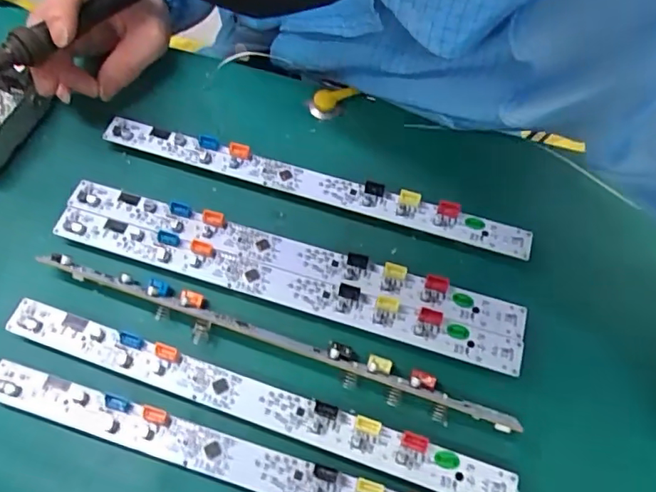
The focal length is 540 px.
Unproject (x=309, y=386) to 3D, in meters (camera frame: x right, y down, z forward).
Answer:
(-0.011, 0.080, 0.304)

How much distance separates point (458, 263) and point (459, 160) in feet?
0.232

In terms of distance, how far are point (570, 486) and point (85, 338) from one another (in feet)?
0.937

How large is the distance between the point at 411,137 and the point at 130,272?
0.673 feet

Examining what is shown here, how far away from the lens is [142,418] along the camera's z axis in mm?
281

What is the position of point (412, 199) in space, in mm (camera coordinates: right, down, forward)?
(53, -29, 345)

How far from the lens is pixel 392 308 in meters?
0.310

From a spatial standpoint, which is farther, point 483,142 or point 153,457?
point 483,142

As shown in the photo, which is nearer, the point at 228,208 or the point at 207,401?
the point at 207,401

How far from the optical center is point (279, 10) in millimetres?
461

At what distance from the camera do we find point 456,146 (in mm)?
366

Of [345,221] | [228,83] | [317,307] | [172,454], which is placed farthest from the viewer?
[228,83]

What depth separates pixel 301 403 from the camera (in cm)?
28.9

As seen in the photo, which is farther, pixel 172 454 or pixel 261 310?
pixel 261 310

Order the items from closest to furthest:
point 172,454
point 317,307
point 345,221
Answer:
point 172,454
point 317,307
point 345,221

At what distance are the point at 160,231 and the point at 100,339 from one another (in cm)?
7.4

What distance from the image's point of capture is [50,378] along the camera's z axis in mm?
289

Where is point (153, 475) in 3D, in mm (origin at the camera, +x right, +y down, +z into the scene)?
(-92, 120, 276)

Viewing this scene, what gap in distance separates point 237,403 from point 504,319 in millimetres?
158

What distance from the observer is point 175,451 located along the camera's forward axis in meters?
0.274

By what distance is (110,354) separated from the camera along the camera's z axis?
11.70 inches

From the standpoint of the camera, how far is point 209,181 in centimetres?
36.5

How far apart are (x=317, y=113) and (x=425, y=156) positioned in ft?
0.285
